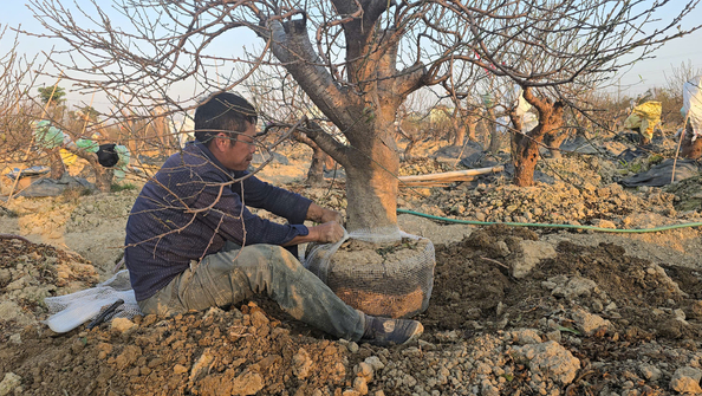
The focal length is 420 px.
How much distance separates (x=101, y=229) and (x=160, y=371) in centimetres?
451

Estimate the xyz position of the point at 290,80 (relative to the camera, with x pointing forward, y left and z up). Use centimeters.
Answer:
(295, 43, 83)

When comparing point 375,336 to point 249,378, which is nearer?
point 249,378

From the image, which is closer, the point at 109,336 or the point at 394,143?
the point at 109,336

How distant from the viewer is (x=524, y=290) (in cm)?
269

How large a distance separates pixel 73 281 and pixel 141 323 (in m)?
1.45

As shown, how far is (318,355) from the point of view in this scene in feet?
5.96

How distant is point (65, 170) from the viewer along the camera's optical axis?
8333mm

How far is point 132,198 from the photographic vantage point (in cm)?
690

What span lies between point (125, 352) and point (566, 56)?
2393 millimetres

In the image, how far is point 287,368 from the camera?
1.76m

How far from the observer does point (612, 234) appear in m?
4.29

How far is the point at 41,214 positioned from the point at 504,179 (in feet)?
22.8

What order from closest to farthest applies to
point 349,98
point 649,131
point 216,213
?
point 216,213 → point 349,98 → point 649,131

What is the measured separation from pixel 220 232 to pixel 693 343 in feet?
7.02

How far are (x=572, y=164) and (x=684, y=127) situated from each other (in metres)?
1.69

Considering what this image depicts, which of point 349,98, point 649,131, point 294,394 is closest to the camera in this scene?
point 294,394

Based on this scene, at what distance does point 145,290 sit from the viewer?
7.11 feet

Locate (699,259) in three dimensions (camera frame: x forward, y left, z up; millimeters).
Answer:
(3718, -2984, -525)

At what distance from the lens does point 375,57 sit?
253 cm

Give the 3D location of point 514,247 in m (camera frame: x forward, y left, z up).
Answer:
(3.31, -1.27, -0.38)

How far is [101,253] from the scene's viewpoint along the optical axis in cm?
427

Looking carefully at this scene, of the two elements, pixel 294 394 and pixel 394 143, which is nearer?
pixel 294 394
